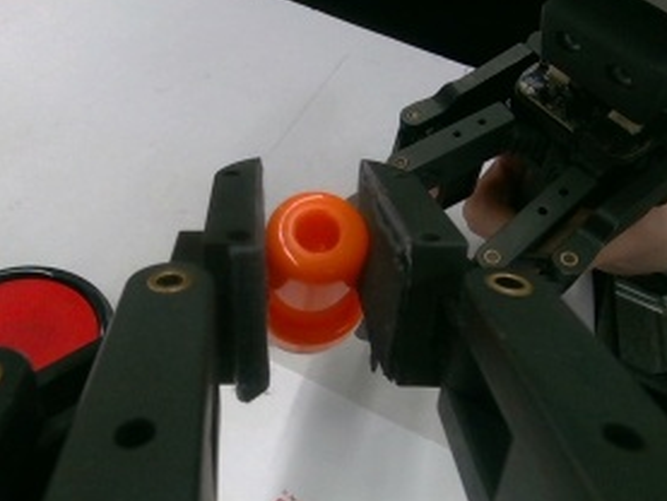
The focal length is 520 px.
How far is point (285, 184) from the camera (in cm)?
29.8
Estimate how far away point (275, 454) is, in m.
0.192
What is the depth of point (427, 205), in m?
0.097
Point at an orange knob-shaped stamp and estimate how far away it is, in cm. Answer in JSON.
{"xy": [319, 239], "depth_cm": 10.8}
